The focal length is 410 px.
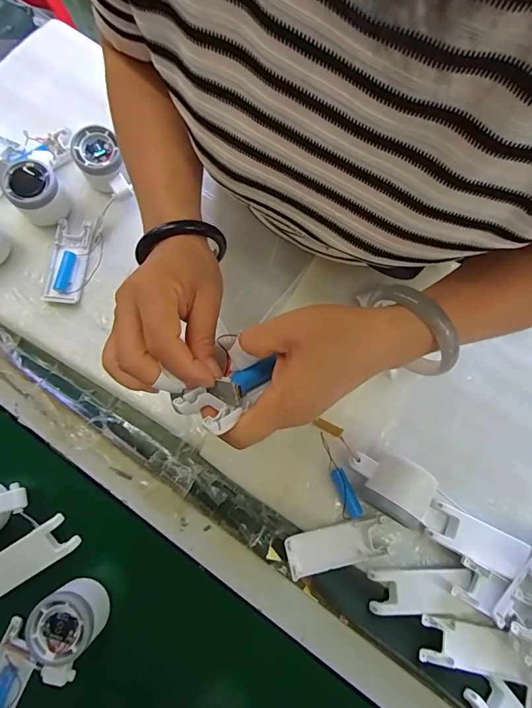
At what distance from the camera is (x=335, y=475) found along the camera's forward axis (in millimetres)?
422

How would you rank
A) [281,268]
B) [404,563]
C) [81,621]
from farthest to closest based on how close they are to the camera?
[281,268], [404,563], [81,621]

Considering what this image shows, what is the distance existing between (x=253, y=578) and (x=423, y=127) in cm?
41.5

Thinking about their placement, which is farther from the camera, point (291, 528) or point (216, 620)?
point (216, 620)

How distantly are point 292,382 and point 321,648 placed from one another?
32.7 cm

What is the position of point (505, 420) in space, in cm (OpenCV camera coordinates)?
(26.4, 7.3, 44.8)

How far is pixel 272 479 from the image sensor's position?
17.19 inches

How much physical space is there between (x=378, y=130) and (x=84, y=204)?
0.415m

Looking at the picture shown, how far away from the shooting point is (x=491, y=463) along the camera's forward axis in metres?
0.439

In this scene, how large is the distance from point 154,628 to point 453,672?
34.4 centimetres

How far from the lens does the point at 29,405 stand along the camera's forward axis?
0.442 metres

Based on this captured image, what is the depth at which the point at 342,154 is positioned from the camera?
245 mm

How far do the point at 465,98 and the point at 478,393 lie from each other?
34.5 centimetres

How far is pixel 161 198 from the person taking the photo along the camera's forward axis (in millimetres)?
313

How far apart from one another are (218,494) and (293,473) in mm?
83

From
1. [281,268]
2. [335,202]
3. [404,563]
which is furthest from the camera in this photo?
[281,268]

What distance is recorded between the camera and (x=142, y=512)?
0.433m

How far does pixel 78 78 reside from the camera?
22.56 inches

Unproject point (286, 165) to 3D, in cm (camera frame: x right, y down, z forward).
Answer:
(1.4, -12.6, 27.2)

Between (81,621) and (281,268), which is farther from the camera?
(281,268)

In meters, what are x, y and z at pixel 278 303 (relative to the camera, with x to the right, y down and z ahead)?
(0.015, -0.059, 0.478)

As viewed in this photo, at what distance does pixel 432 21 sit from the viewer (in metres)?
0.167
